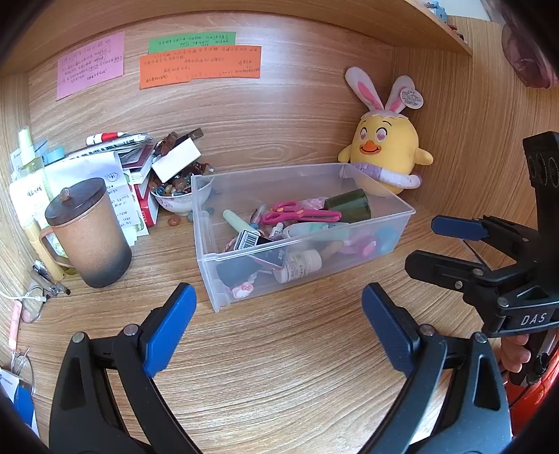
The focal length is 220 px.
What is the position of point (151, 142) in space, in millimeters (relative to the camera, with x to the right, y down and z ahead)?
(-203, -132, 279)

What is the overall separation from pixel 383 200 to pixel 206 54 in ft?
1.199

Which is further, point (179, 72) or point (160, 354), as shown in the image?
point (179, 72)

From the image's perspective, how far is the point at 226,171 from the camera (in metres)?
0.391

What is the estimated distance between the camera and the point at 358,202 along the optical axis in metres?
0.254

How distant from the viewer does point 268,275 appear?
198mm

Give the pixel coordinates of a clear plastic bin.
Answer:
[217, 279]

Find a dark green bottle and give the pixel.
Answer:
(348, 205)

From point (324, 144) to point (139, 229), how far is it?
15.58 inches

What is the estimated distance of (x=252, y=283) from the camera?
0.643ft

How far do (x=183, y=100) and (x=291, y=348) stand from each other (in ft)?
1.252

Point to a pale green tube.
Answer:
(238,222)

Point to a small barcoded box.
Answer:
[252,241]

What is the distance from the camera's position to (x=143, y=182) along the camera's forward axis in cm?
26.0

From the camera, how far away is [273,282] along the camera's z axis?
8.27 inches

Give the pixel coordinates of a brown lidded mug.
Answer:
(87, 234)

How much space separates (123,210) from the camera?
9.69 inches

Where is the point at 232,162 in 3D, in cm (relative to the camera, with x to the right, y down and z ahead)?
(-8.8, -11.9, 38.7)

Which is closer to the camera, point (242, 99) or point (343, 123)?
point (242, 99)

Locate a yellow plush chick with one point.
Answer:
[383, 147]

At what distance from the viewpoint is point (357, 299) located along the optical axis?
21.9 cm

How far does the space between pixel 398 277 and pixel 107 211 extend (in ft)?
1.186

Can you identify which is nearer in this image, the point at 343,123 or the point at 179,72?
the point at 179,72
